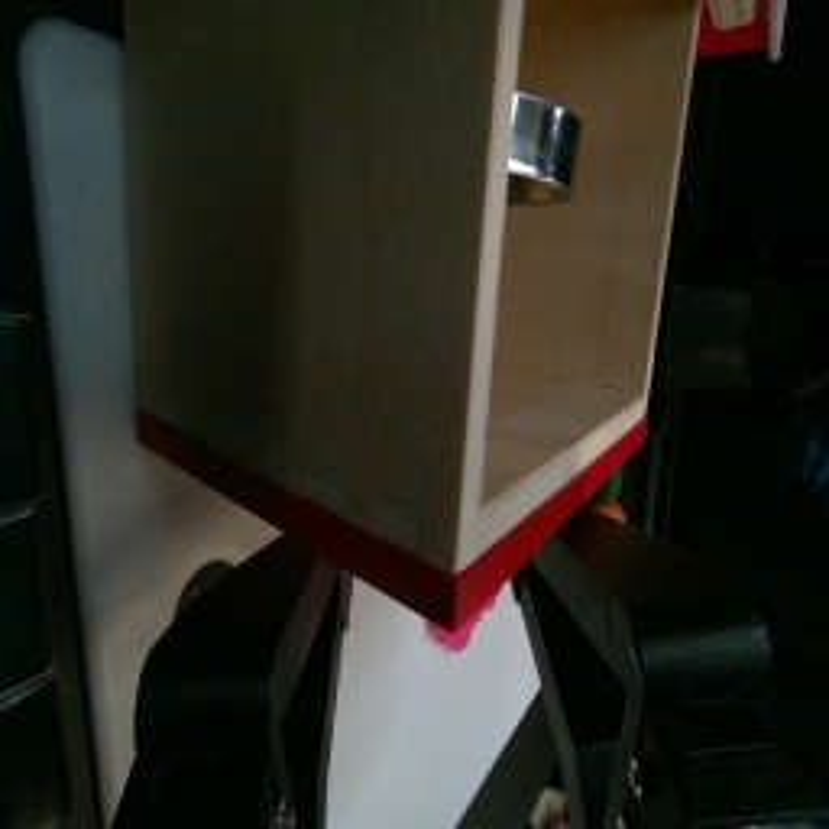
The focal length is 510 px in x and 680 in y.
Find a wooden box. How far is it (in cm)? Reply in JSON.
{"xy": [348, 325], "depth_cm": 7.6}
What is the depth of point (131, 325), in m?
0.111
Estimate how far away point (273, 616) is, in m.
0.081
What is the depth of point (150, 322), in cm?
10.7
